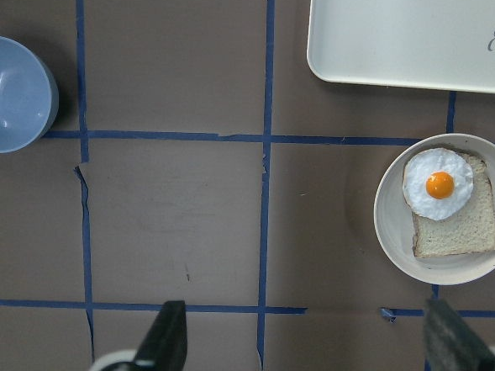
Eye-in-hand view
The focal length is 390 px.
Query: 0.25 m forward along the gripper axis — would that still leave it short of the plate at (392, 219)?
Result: Yes.
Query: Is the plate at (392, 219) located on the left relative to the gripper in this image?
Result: No.
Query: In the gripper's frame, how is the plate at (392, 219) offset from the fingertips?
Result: 0.148 m to the right, 0.050 m down and 0.360 m forward.
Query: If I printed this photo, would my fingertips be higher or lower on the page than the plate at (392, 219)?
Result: Lower.
